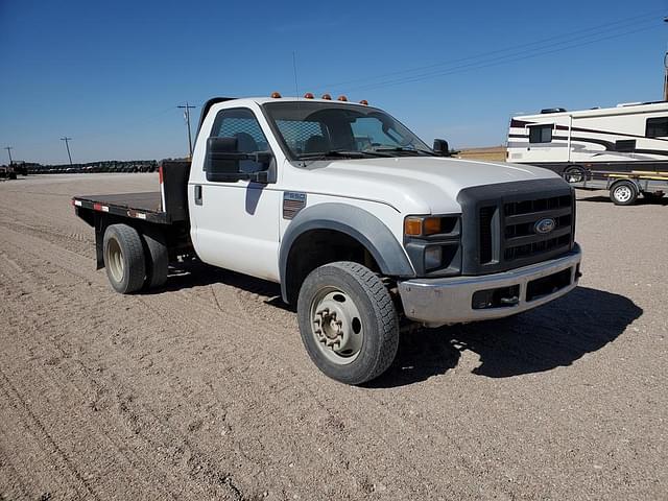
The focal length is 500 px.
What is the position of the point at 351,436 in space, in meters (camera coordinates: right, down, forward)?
(0.10, 1.12, 3.02)

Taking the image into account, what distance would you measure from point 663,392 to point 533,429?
1.15m

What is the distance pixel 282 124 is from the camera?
14.6 feet

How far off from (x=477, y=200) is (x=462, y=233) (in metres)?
0.23

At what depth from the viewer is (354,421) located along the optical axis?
3.19m

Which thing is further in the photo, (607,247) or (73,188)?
(73,188)

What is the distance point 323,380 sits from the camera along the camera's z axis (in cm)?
375

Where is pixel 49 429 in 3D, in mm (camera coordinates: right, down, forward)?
(-1743, 1097, 3092)

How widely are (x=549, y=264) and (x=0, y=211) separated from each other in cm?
1696

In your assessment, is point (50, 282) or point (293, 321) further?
point (50, 282)

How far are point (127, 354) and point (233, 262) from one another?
4.00 ft

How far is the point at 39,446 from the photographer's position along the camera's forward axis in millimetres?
2918

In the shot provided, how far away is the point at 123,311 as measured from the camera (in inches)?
213

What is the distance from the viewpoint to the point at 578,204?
16.5m

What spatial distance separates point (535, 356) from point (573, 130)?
17.0 meters

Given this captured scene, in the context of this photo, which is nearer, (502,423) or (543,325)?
(502,423)

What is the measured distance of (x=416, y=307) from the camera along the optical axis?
10.5ft

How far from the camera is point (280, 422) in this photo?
10.4 feet

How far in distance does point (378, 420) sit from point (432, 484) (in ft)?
2.16

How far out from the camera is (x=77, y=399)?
3.46 metres

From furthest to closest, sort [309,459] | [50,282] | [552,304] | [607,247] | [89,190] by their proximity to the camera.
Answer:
[89,190], [607,247], [50,282], [552,304], [309,459]

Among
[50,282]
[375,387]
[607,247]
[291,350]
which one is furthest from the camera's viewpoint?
[607,247]

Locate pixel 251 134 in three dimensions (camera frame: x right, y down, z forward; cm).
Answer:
(-76, -106, 461)
